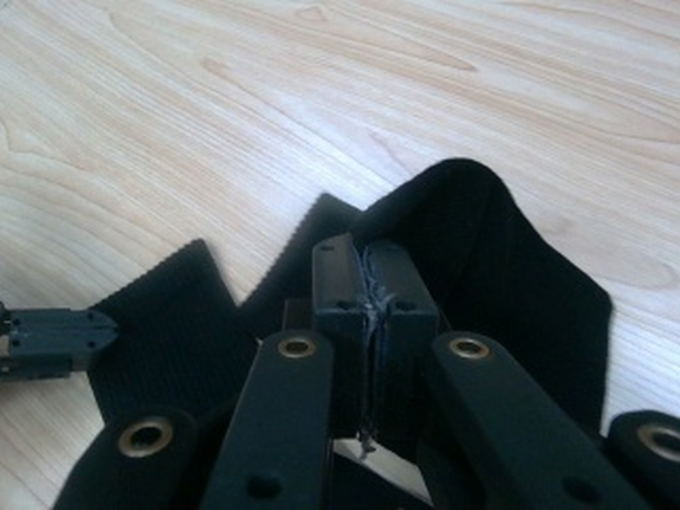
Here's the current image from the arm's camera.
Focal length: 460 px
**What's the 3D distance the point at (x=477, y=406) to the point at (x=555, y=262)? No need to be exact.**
The distance is about 145 millimetres.

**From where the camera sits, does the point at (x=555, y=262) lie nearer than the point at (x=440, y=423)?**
no

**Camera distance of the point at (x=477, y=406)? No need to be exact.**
The point at (x=477, y=406) sits about 61 millimetres away.

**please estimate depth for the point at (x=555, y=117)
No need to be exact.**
Roughly 219 millimetres from the viewpoint.

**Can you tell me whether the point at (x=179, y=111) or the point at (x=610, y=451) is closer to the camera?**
Looks like the point at (x=610, y=451).

